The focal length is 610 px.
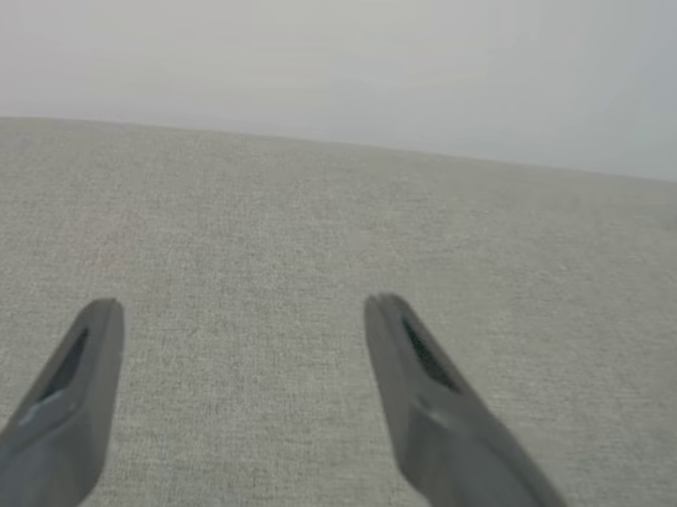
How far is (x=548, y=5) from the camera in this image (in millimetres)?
620

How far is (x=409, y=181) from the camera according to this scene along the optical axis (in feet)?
1.41

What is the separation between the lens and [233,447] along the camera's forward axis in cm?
23.1

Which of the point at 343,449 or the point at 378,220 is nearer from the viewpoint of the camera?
the point at 343,449

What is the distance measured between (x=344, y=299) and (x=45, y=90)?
18.33 inches

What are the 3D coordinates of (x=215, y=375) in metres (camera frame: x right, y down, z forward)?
(-0.052, 0.051, 0.255)

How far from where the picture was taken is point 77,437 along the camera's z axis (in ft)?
0.25

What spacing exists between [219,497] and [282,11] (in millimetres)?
493

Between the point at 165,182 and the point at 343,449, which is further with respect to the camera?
the point at 165,182

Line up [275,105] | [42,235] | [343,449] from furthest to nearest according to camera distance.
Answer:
[275,105] → [42,235] → [343,449]

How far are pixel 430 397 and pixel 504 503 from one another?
1.6cm

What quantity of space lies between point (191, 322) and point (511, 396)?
0.473ft

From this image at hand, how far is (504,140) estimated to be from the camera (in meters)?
0.70

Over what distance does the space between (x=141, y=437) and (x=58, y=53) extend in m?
0.49

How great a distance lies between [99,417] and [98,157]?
1.175 feet

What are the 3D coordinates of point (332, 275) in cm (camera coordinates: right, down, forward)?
(-0.4, 1.1, 32.3)

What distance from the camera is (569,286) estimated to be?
34.8 centimetres

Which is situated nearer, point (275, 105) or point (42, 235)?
point (42, 235)

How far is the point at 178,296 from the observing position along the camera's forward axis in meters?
0.29

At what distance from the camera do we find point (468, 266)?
1.144ft

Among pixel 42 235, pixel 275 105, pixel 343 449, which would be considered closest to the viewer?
pixel 343 449

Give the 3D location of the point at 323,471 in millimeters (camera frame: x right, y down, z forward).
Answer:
(-6, 81, 231)

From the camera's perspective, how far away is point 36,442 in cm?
7.3
